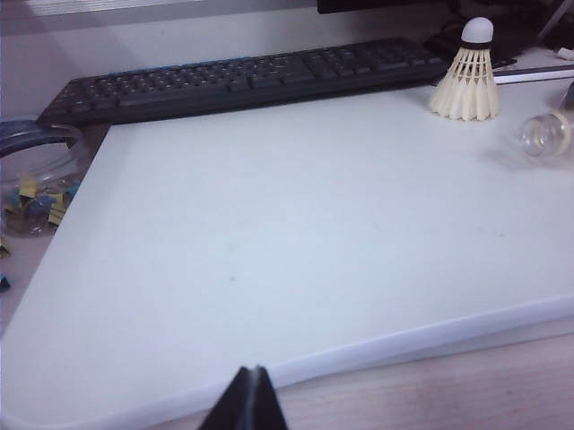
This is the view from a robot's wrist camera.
To bring the tool in line with the black keyboard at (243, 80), nudge it left.
Depth-wise, along the approach, the black keyboard lies in front of the fingers by 396 mm.
